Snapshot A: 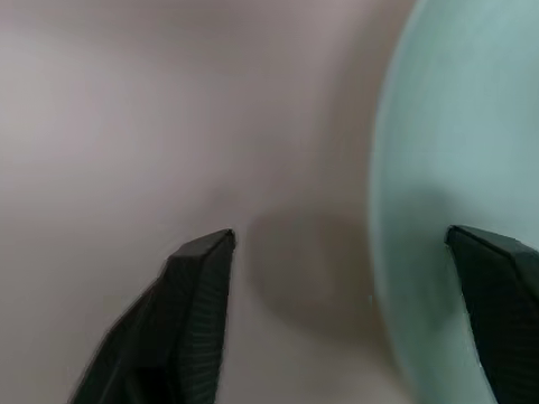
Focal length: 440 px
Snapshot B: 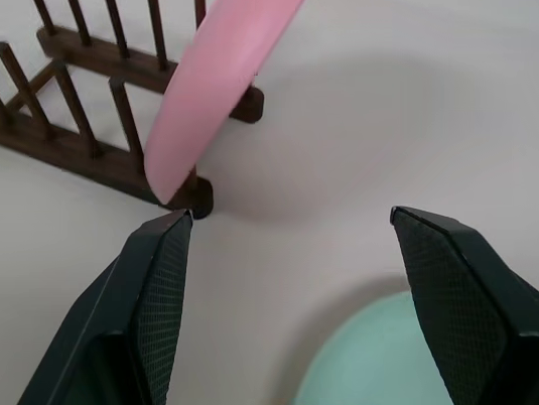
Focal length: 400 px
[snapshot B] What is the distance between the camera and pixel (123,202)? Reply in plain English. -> Maybe 26.8 centimeters.
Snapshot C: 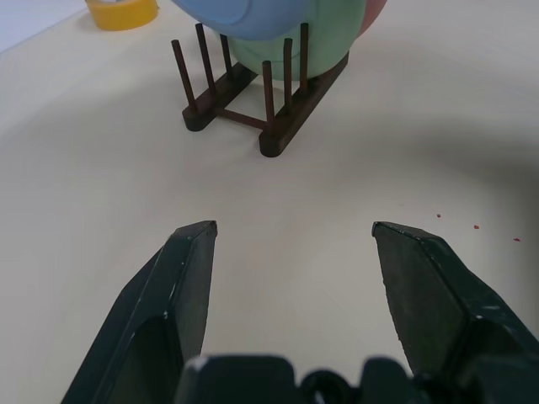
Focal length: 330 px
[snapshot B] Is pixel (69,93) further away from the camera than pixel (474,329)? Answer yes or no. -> Yes
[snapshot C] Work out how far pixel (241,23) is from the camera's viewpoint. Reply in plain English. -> 24.5 centimeters.
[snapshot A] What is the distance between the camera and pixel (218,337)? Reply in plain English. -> Its depth is about 8.7 centimeters.
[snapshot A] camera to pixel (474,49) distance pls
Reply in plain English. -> It's 11.1 centimeters away.
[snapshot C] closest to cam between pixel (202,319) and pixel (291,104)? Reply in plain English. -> Pixel (202,319), by the look of it.
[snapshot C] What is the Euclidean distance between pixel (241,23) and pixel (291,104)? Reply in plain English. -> Close to 10.3 centimeters.
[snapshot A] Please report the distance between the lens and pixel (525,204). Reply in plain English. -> Roughly 10.9 centimeters from the viewpoint.
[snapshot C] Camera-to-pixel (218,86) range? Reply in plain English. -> It's 37.7 centimeters away.
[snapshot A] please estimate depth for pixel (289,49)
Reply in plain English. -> That's 11.9 centimeters.
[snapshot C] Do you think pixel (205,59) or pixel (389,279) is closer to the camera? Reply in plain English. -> Pixel (389,279) is nearer.
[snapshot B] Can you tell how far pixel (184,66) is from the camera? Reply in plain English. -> About 15.2 centimeters from the camera.
